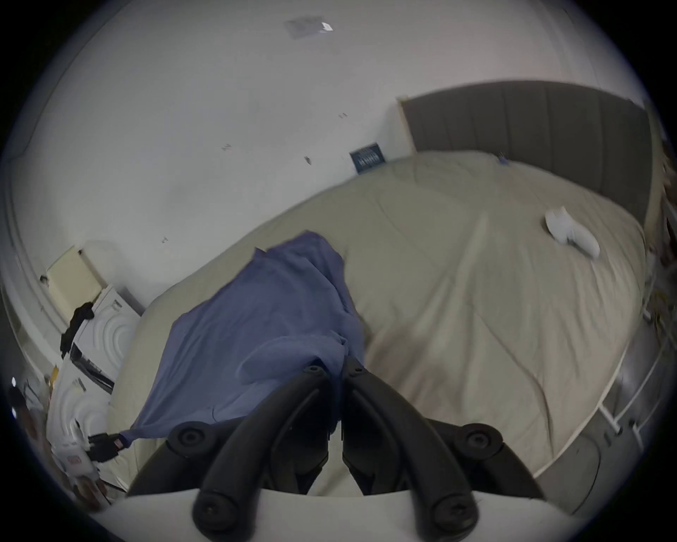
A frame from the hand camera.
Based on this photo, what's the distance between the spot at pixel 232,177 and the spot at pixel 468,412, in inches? about 46.5 inches
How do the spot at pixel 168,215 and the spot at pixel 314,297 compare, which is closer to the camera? the spot at pixel 314,297
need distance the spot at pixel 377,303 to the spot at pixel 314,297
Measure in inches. about 4.4 inches
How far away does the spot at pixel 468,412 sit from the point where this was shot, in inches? about 5.6 inches
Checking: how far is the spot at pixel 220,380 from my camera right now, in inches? about 11.3 inches
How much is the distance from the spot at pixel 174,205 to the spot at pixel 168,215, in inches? about 2.8 inches
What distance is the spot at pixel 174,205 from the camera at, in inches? about 32.9 inches
